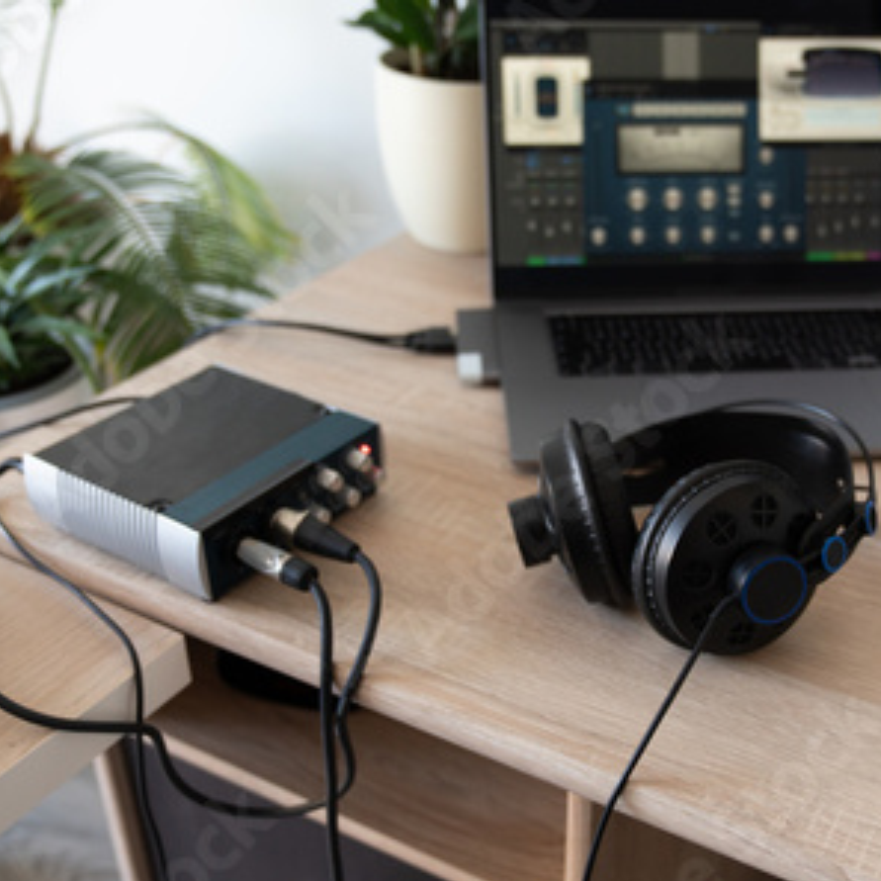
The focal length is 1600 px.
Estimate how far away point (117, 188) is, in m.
1.56
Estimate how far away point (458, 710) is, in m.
0.82
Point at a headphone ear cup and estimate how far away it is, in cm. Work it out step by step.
Location: (716, 553)
Edge pixels: (668, 639), (766, 464)
Size in pixels = √((766 - 668)² + (639 - 464)²) = 201 px
Actual size ≈ 10.2 cm
Depth = focal length × actual size / size in pixels = 1600 × 10.2 / 201 = 81.2 cm
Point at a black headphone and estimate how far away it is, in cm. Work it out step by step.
Location: (701, 517)
Edge pixels: (514, 523), (873, 511)
Size in pixels = √((873 - 514)² + (523 - 511)²) = 359 px
Actual size ≈ 18.7 cm
Depth = focal length × actual size / size in pixels = 1600 × 18.7 / 359 = 83.3 cm
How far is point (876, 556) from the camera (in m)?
0.93
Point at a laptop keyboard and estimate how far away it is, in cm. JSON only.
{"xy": [731, 342], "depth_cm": 111.4}
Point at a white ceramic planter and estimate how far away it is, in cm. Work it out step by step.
Location: (434, 158)
Edge pixels: (387, 54), (461, 250)
Size in pixels = √((461 - 387)² + (250 - 54)²) = 210 px
Actual size ≈ 16.5 cm
Depth = focal length × actual size / size in pixels = 1600 × 16.5 / 210 = 125.7 cm
